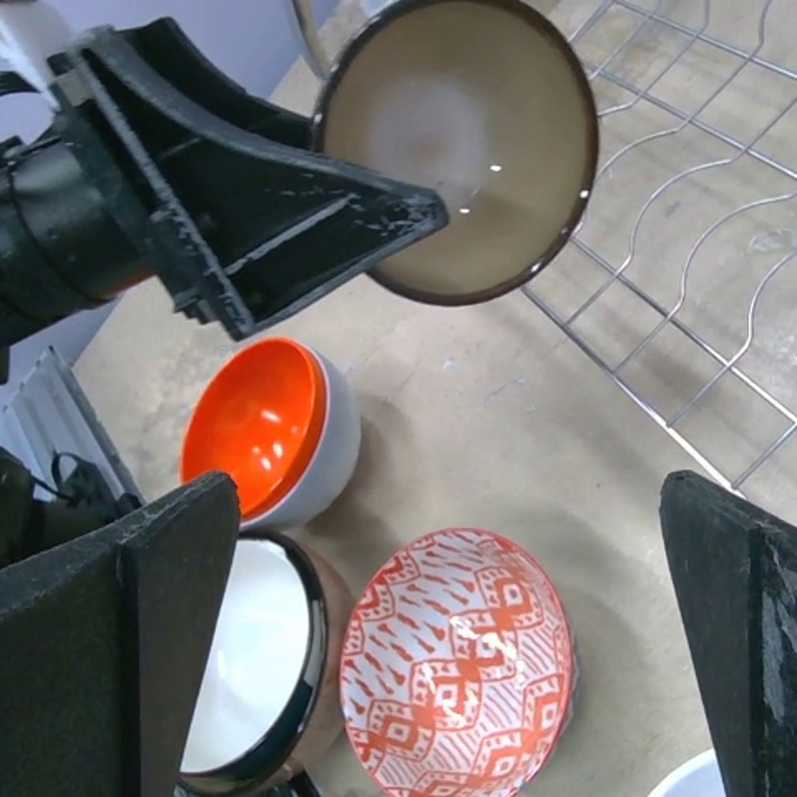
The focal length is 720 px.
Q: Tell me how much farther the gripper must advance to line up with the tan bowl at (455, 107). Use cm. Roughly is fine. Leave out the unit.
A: 18
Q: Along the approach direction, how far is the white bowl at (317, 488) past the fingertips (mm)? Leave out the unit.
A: 133
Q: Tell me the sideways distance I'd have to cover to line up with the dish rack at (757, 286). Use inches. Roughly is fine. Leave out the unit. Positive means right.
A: 6
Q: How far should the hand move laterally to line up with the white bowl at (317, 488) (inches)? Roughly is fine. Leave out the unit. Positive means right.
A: -3
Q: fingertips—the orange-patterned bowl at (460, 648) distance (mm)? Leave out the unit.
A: 226
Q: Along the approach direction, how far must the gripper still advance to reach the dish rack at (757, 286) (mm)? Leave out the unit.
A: 188
